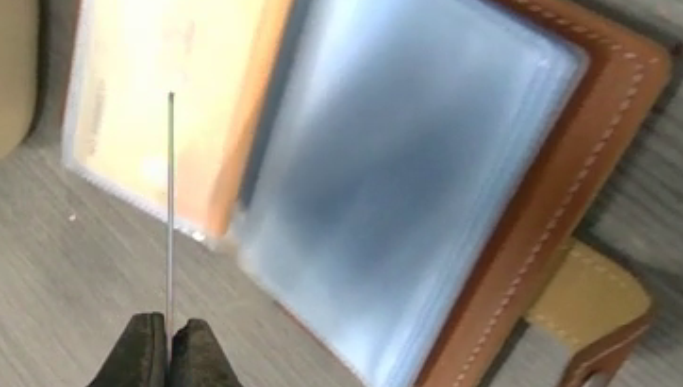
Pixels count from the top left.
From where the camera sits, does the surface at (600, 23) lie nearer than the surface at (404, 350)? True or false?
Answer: True
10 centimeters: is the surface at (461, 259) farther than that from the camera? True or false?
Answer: True
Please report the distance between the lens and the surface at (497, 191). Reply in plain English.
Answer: Looks like 16.6 centimeters.
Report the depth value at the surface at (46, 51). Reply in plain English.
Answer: Maybe 27.3 centimeters.
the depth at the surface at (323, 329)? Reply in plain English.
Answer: Maybe 20.8 centimeters.
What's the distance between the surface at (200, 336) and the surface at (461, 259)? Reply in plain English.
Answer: They're about 6.6 centimeters apart.
